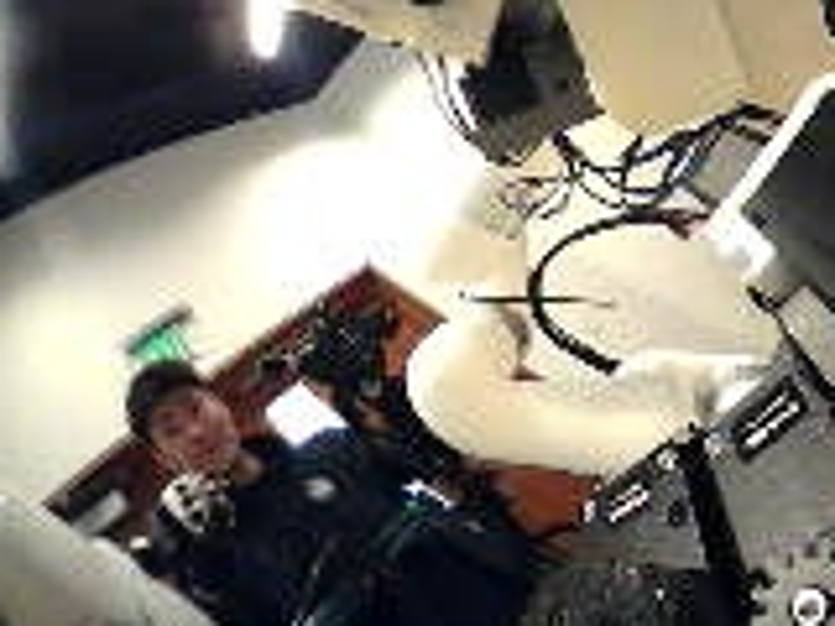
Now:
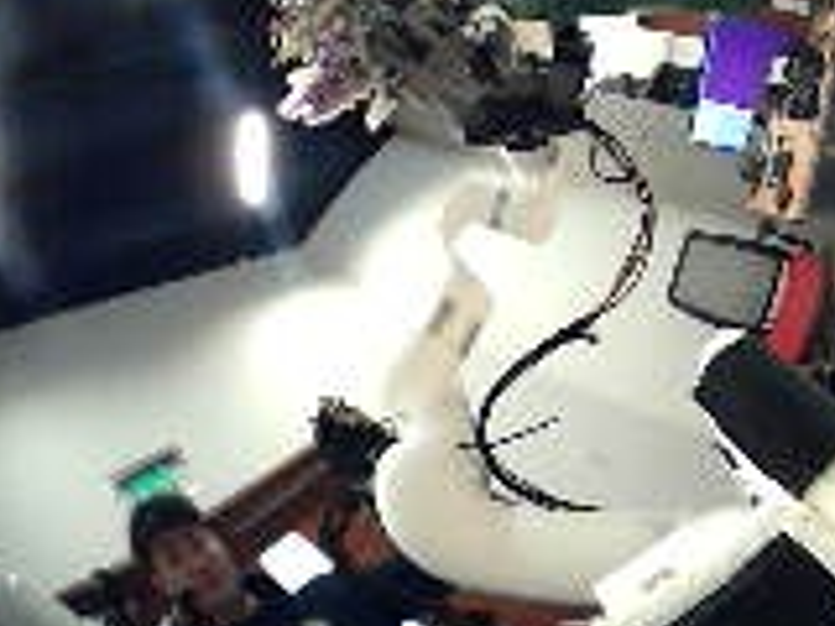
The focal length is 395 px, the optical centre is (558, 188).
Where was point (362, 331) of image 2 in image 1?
[376, 184]
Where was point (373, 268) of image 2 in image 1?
[387, 122]
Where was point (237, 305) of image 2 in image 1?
[249, 160]
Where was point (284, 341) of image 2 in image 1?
[297, 194]
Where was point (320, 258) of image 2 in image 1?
[334, 111]
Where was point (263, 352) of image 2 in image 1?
[276, 205]
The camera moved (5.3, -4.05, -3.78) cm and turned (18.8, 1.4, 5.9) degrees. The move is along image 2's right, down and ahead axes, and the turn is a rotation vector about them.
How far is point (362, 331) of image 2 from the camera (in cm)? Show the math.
Match in image 1: (376, 184)
Lens distortion: too large to triangulate
Estimated depth ≈ 188.1 cm
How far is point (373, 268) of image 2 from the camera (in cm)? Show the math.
Match in image 1: (387, 122)
Lens distortion: too large to triangulate
Estimated depth ≈ 232.3 cm
